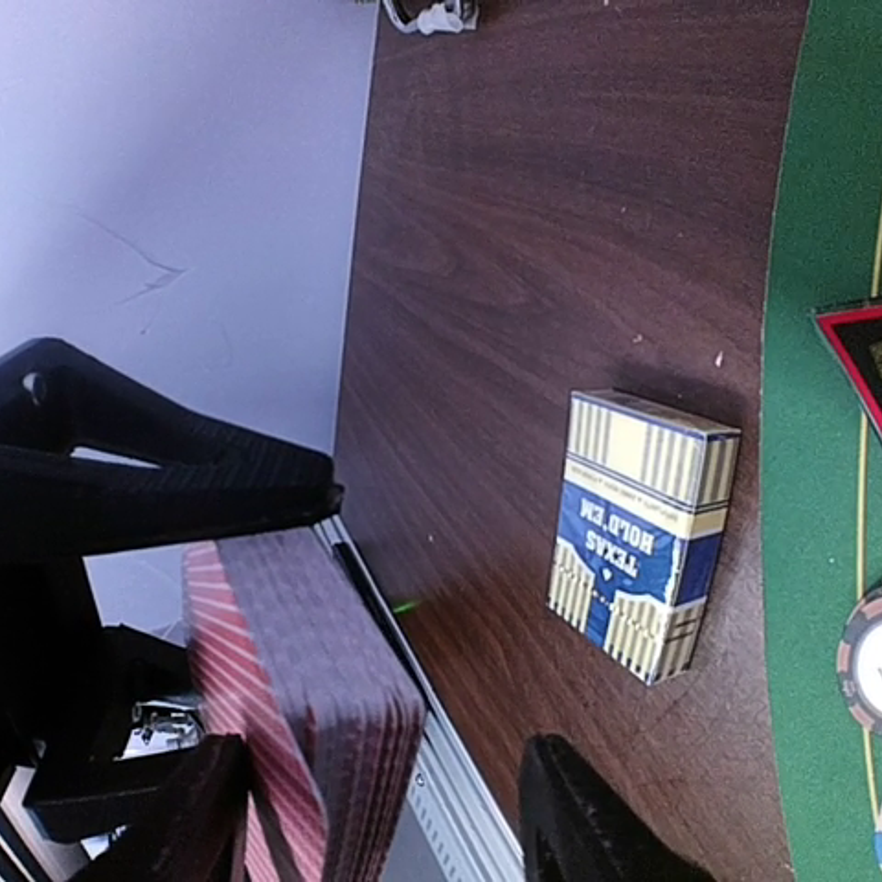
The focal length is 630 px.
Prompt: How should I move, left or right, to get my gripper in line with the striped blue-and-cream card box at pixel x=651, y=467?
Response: right

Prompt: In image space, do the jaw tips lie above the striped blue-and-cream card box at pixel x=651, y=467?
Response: no

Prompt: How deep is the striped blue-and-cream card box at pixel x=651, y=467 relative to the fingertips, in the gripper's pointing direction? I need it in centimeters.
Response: 10.6

